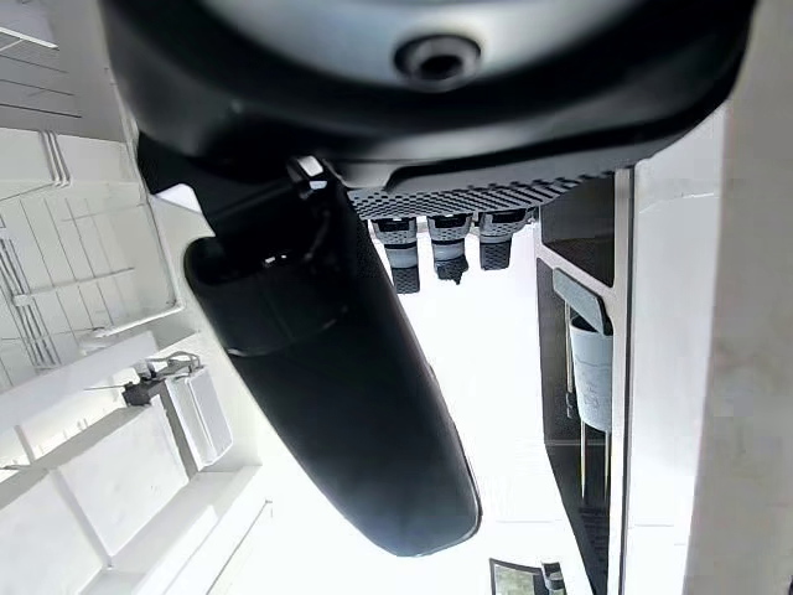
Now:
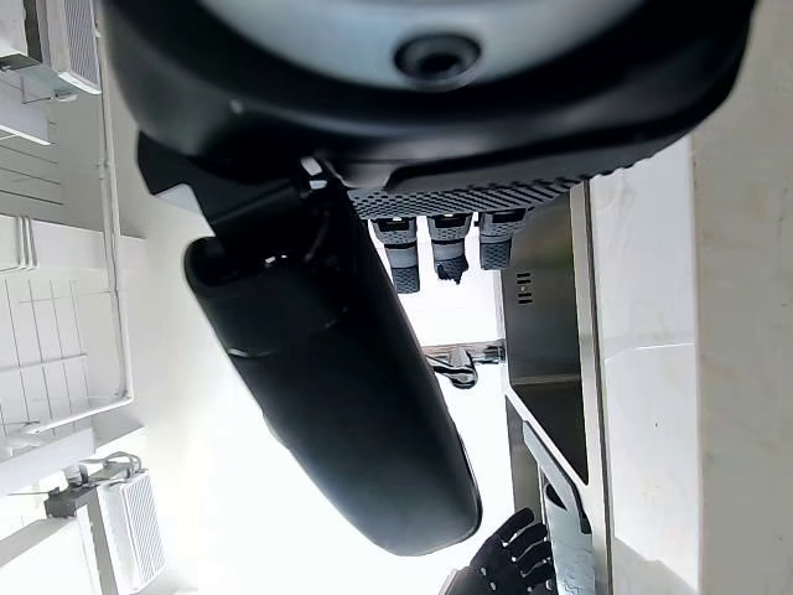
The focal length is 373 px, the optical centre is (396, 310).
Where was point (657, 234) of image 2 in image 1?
out of view
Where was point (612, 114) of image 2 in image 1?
on the gripper
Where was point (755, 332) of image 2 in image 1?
hidden
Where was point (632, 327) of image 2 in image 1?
hidden
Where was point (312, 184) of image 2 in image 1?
on the gripper
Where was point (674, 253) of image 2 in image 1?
out of view
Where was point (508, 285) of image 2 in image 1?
hidden
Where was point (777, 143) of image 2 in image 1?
out of view
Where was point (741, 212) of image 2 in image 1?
out of view
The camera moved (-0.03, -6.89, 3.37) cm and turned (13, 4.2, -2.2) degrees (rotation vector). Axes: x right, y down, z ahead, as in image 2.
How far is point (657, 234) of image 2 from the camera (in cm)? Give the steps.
In image 1: out of view, so can't triangulate
Depth ≈ 16.2 cm
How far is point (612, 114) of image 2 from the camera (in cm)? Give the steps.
In image 1: it moves with the camera, so can't triangulate
Depth ≈ 5.0 cm
